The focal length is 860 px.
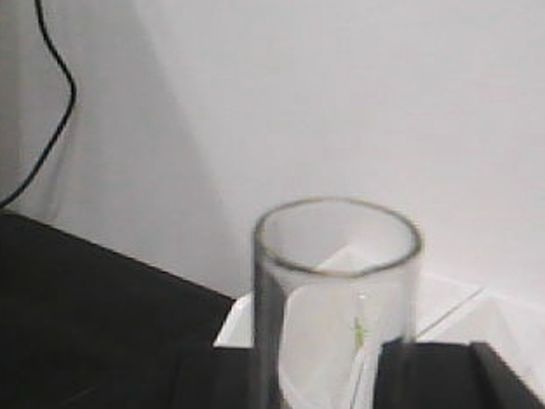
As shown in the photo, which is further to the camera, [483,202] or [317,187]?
[317,187]

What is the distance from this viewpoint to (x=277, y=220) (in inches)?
4.21

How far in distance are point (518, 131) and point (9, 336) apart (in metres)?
0.569

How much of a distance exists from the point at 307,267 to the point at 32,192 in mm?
1197

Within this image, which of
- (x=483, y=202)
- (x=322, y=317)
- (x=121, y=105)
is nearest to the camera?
(x=322, y=317)

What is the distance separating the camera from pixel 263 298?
106 mm

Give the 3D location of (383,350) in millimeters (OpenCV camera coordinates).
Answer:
(13, 17, 101)

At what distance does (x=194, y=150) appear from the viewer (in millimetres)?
1037

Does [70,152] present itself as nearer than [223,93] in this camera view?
No

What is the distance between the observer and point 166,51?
102.8 centimetres

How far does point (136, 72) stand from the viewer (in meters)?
1.067

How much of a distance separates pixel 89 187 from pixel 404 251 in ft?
3.584

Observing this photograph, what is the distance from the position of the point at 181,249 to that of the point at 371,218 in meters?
0.989

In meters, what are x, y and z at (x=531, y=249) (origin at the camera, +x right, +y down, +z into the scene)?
(0.242, 0.043, 0.794)

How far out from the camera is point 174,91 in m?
1.035

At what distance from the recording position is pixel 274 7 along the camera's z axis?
0.915 meters

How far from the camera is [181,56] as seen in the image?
3.328 ft

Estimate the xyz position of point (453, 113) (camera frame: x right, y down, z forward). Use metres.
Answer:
(0.173, -0.086, 0.811)

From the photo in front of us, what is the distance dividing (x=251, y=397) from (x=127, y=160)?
1.029 metres

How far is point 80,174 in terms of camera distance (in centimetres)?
117.6

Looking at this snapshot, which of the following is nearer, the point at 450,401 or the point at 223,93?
the point at 450,401

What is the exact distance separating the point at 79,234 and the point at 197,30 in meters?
0.372

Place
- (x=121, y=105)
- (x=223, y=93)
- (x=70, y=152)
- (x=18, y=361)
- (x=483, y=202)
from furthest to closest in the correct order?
(x=70, y=152), (x=121, y=105), (x=223, y=93), (x=18, y=361), (x=483, y=202)
